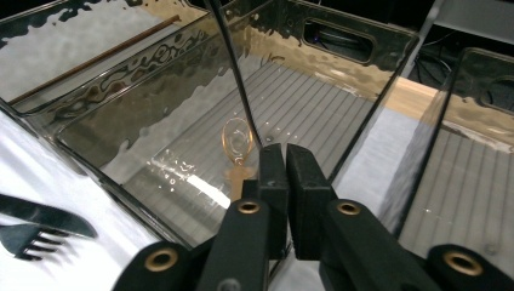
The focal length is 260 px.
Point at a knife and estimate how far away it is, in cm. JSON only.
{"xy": [45, 215], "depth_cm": 20.3}
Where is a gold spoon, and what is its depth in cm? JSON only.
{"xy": [236, 135], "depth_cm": 25.6}
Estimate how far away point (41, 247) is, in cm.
19.1
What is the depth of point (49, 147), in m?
0.21
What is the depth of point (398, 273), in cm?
4.9
